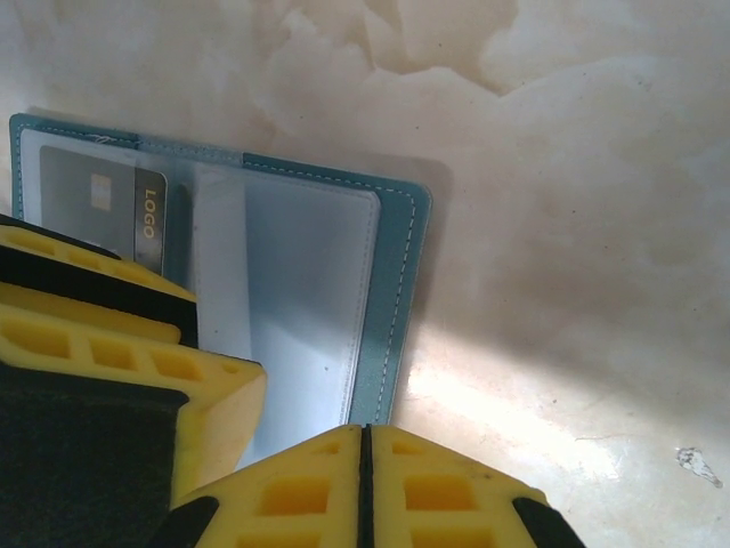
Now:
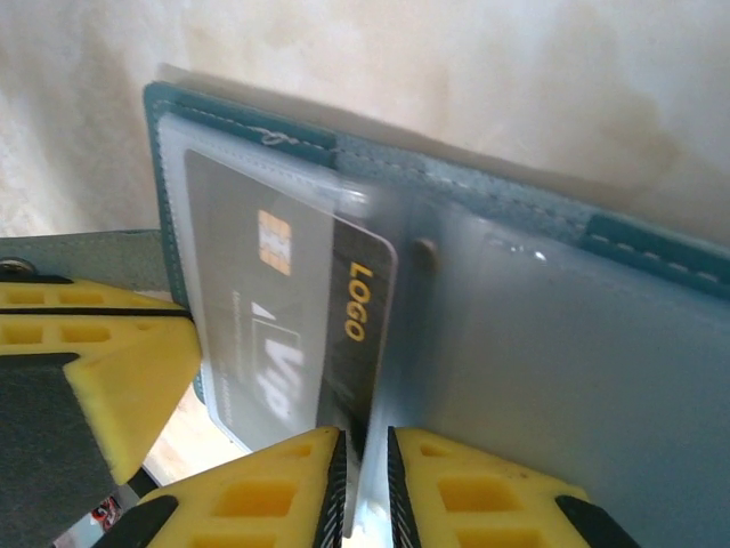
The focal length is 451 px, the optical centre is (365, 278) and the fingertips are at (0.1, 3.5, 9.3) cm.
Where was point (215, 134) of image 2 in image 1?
[63, 137]
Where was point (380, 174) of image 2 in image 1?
[161, 152]
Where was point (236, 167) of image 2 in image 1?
[77, 151]
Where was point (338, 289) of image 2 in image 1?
[139, 209]
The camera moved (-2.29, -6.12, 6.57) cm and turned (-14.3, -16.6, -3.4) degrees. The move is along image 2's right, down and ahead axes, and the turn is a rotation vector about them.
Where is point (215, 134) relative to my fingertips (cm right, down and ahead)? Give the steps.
In image 1: (63, 137)
Lens distortion: small
Corrected for the turn = (63, 137) rotated by (14.3, 16.6, 3.4) degrees = (215, 16)
Disparity in y = 16 - 134 = -118 px
Pixels from centre = 16 - 278 = -262 px
Depth = (focal length * move down - pixels from centre * move ahead) / disparity = (451 * (-6.12) - (-262) * 6.57) / (-118) = (-2760.12 - (-1721.34)) / (-118) = -1038.78 / (-118) = 8.8 cm
Right of the camera = (x - centre x) * depth / focal length = (215 - 365) * 8.8 / 451 = -2.9 cm
Down from the camera = (y - centre y) * depth / focal length = (134 - 278) * 8.8 / 451 = -2.8 cm
Offset = (right, down, depth) - fingertips = (-2.9, -2.8, 8.8) - (0.1, 3.5, 9.3) = (-3.0, -6.3, -0.5) cm
Between the fingers? no
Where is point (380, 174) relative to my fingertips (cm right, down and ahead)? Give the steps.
In image 1: (161, 152)
Lens distortion: small
Corrected for the turn = (161, 152) rotated by (14.3, 16.6, 3.4) degrees = (302, 27)
Disparity in y = 27 - 174 = -147 px
Pixels from centre = 27 - 278 = -251 px
Depth = (focal length * move down - pixels from centre * move ahead) / disparity = (451 * (-6.12) - (-251) * 6.57) / (-147) = (-2760.12 - (-1649.07)) / (-147) = -1111.05 / (-147) = 7.6 cm
Right of the camera = (x - centre x) * depth / focal length = (380 - 365) * 7.6 / 451 = 0.3 cm
Down from the camera = (y - centre y) * depth / focal length = (174 - 278) * 7.6 / 451 = -1.8 cm
Offset = (right, down, depth) - fingertips = (0.3, -1.8, 7.6) - (0.1, 3.5, 9.3) = (0.2, -5.3, -1.7) cm
Between the fingers? no
